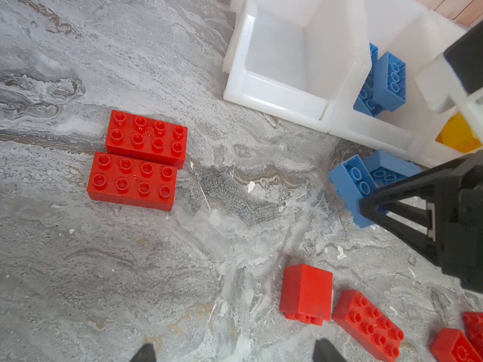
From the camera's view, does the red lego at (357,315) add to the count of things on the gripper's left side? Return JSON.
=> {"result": "no"}
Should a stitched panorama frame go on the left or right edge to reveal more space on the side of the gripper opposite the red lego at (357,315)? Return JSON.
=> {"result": "left"}
